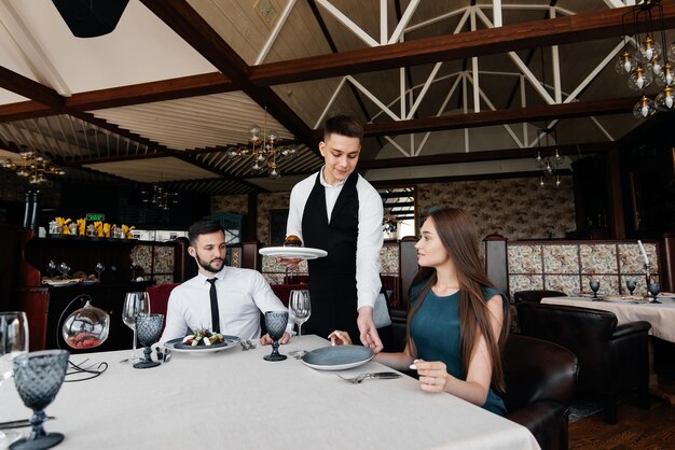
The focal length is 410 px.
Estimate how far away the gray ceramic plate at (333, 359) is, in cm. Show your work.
Edge pixels: (300, 359), (374, 356)
True span ≈ 20.9 cm
Span in the image = √((374 - 300)² + (359 - 356)²) = 74 px
Depth = focal length × true span / span in the image = 410 × 20.9 / 74 = 115.8 cm
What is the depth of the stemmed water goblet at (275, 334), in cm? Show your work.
Edge pixels: (276, 311), (276, 361)
True span ≈ 16.3 cm
Span in the image = 361 - 311 = 50 px
Depth = focal length × true span / span in the image = 410 × 16.3 / 50 = 133.7 cm
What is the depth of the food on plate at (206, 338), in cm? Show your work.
Edge pixels: (182, 340), (225, 340)
True span ≈ 14.6 cm
Span in the image = 225 - 182 = 43 px
Depth = focal length × true span / span in the image = 410 × 14.6 / 43 = 139.2 cm
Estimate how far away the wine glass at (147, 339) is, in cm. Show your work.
Edge pixels: (150, 313), (146, 368)
True span ≈ 17.7 cm
Span in the image = √((150 - 146)² + (368 - 313)²) = 55 px
Depth = focal length × true span / span in the image = 410 × 17.7 / 55 = 131.9 cm
